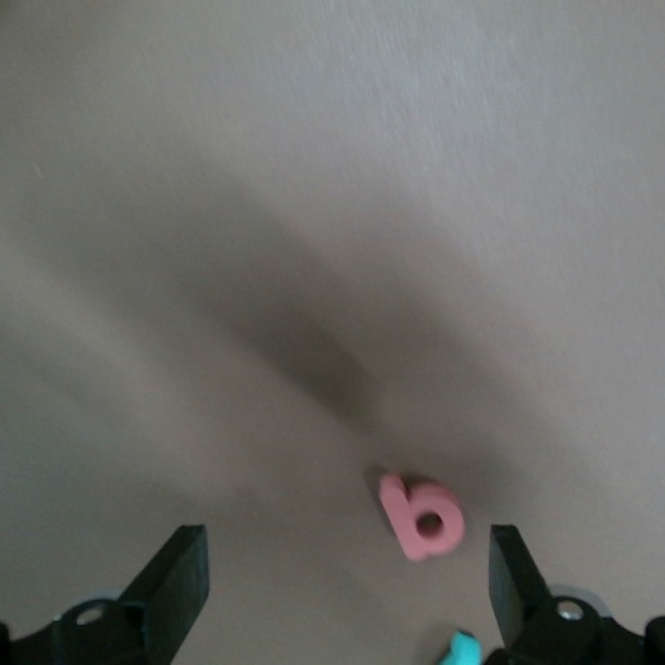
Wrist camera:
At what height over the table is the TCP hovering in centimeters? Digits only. 3.0
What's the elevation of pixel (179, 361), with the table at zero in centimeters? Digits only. 0.0
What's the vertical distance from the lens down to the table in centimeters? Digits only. 17.1
